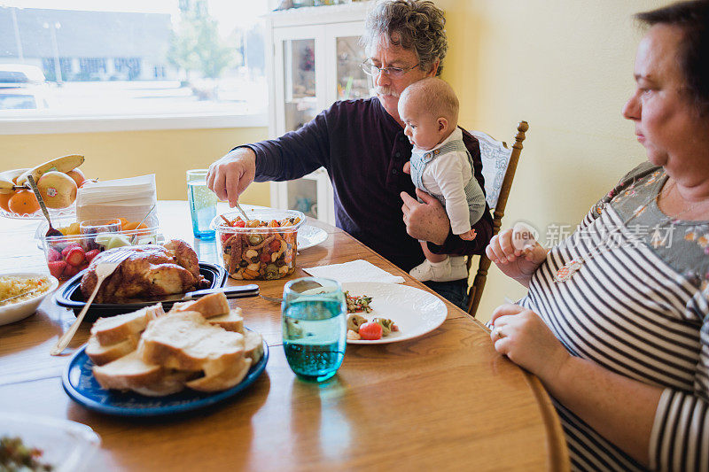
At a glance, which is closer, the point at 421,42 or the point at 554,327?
the point at 554,327

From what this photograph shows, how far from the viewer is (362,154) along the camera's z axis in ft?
6.35

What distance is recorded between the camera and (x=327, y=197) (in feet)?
11.2

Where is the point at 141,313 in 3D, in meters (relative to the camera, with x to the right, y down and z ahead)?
(-0.35, 0.12, 0.85)

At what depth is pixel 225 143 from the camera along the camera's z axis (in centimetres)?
373

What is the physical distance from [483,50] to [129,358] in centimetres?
236

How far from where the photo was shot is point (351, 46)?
10.2ft

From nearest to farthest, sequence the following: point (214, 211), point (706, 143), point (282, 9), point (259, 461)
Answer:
point (259, 461)
point (706, 143)
point (214, 211)
point (282, 9)

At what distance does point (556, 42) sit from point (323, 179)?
1679 mm

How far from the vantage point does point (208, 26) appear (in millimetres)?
3674

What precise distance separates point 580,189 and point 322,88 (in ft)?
5.83

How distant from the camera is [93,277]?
1028 mm

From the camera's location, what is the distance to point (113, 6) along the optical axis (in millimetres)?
3400

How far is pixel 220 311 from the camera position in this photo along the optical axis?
2.94 feet

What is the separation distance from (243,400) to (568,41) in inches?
73.9

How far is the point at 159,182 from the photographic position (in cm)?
356

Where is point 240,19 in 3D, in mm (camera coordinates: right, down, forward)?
(-816, -1550, 3773)

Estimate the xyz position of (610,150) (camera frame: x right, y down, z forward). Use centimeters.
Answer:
(90, -30, 186)

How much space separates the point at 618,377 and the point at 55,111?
3.57 metres

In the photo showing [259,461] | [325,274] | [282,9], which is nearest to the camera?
[259,461]

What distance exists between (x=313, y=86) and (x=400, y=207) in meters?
1.77

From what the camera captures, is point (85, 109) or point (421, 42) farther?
point (85, 109)

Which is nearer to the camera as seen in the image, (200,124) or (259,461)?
(259,461)
